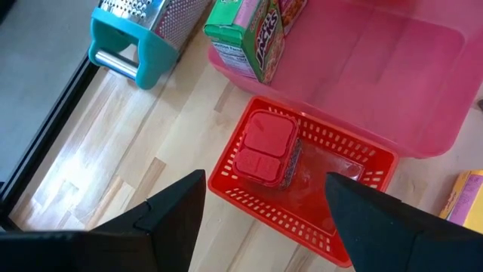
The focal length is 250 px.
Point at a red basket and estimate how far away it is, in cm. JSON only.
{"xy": [290, 208], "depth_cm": 28.0}
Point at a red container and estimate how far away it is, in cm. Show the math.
Location: (267, 143)
Edge pixels: (257, 182), (277, 114)
Span in pixels = √((277 − 257)² + (182 − 114)²) = 71 px
True span ≈ 6.4 cm
Depth = focal length × true span / span in pixels = 250 × 6.4 / 71 = 22.5 cm
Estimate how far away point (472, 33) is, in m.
0.27
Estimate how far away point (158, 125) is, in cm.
35.4
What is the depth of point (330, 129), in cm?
23.5
